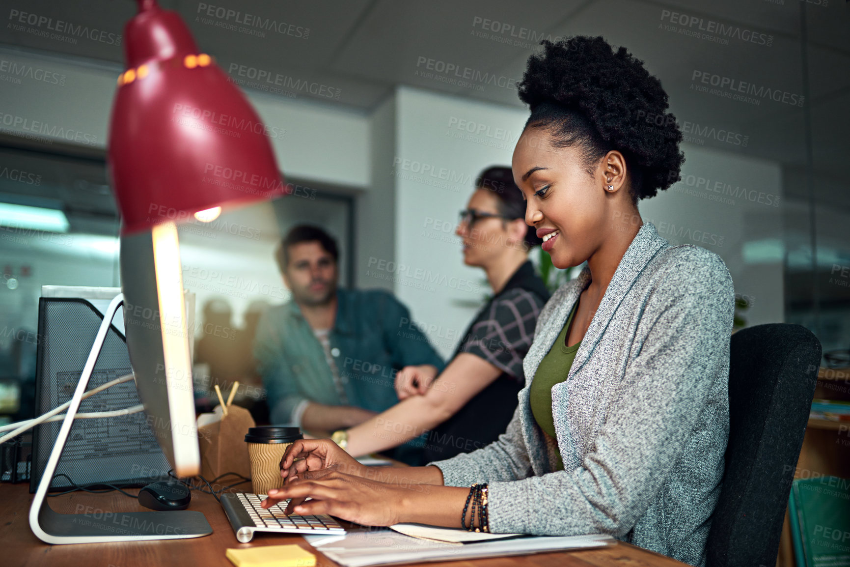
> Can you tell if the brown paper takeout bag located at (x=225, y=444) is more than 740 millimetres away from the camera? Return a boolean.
true
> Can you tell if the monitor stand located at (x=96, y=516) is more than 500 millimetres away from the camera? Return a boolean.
true
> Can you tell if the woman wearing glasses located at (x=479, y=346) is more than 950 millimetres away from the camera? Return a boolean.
true
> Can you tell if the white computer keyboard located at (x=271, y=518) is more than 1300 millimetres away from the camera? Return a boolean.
false
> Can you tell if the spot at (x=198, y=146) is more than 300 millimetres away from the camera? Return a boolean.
true
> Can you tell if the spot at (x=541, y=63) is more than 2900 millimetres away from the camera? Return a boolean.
false
